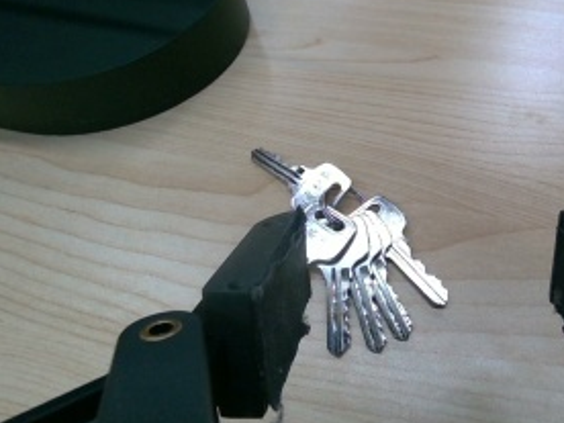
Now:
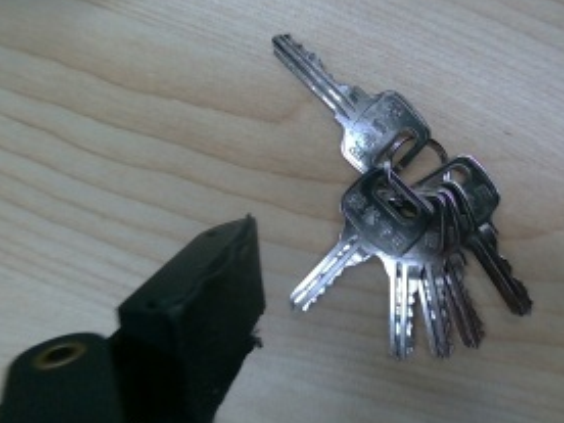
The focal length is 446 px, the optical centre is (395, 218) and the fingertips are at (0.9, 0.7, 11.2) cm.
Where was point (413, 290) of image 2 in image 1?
[346, 289]
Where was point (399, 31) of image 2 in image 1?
[331, 144]
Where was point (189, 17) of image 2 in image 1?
[199, 148]
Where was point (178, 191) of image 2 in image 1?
[167, 242]
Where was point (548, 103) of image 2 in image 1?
[433, 170]
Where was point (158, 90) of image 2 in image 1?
[169, 185]
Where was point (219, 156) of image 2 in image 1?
[204, 218]
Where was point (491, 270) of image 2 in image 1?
[409, 272]
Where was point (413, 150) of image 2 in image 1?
[341, 197]
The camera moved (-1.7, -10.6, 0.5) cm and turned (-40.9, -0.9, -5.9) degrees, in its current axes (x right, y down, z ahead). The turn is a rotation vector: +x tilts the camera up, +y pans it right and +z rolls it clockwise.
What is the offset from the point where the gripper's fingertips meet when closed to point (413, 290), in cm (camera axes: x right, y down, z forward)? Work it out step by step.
In image 1: (346, 289)
Lens distortion: small
Without the rotation = (346, 289) rotated by (40.9, 0.9, 5.9) degrees = (357, -65)
Disparity in y = -65 - 290 = -355 px
Pixels from centre = -65 - 218 = -283 px
Depth = (focal length * move down - pixels from centre * move ahead) / disparity = (446 * (-10.6) - (-283) * 0.5) / (-355) = (-4727.6 - (-141.5)) / (-355) = -4586.1 / (-355) = 12.9 cm
Right of the camera = (x - centre x) * depth / focal length = (413 - 395) * 12.9 / 446 = 0.5 cm
Down from the camera = (y - centre y) * depth / focal length = (290 - 218) * 12.9 / 446 = 2.1 cm
Offset = (right, down, depth) - fingertips = (0.5, 2.1, 12.9) - (0.9, 0.7, 11.2) = (-0.4, 1.4, 1.7) cm
Between the fingers? no
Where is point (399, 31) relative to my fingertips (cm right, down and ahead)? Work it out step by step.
In image 1: (331, 144)
Lens distortion: small
Without the rotation = (331, 144) rotated by (40.9, 0.9, 5.9) degrees = (341, -330)
Disparity in y = -330 - 31 = -361 px
Pixels from centre = -330 - 218 = -548 px
Depth = (focal length * move down - pixels from centre * move ahead) / disparity = (446 * (-10.6) - (-548) * 0.5) / (-361) = (-4727.6 - (-274)) / (-361) = -4453.6 / (-361) = 12.3 cm
Right of the camera = (x - centre x) * depth / focal length = (399 - 395) * 12.3 / 446 = 0.1 cm
Down from the camera = (y - centre y) * depth / focal length = (31 - 218) * 12.3 / 446 = -5.2 cm
Offset = (right, down, depth) - fingertips = (0.1, -5.2, 12.3) - (0.9, 0.7, 11.2) = (-0.8, -5.9, 1.1) cm
Between the fingers? no
